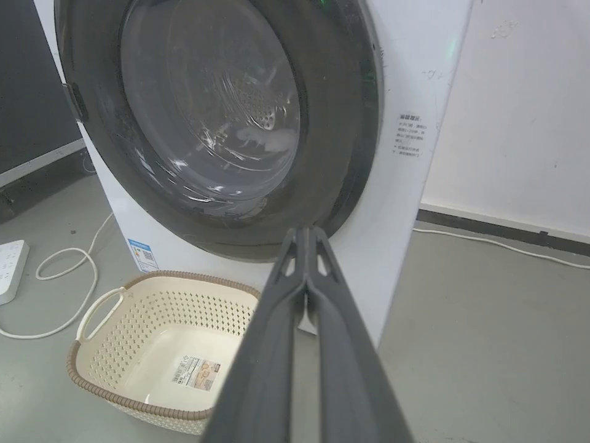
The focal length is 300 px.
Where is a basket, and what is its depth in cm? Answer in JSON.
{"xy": [151, 360], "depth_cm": 60.4}
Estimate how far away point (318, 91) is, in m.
0.315
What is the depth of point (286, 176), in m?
0.396
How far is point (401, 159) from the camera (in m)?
0.351
